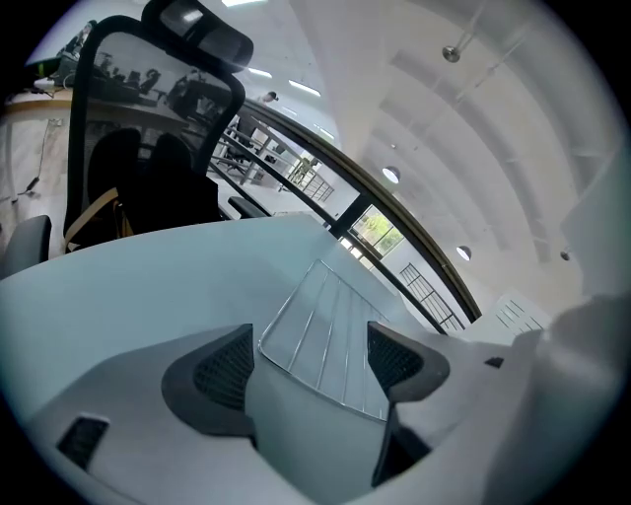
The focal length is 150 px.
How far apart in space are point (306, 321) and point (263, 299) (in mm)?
54

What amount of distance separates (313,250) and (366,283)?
18.9 cm

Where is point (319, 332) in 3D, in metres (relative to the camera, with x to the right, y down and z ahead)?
(0.006, 0.092, 0.160)

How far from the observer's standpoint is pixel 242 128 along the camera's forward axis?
6.627 ft

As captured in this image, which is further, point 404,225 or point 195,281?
point 404,225

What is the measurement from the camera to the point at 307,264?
259mm

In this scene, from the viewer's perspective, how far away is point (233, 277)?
0.14m

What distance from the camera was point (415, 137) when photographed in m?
2.80

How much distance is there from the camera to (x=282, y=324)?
0.14 m

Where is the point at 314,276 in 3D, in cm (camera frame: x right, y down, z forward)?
(-0.1, 3.9, 24.5)

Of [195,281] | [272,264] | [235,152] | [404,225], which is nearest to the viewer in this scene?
[195,281]

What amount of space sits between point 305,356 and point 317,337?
0.03m

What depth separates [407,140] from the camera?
3.04 metres

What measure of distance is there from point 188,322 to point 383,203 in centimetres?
63.3

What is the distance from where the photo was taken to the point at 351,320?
0.724 ft

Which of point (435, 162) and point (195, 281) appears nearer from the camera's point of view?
point (195, 281)

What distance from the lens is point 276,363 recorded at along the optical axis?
0.10 m
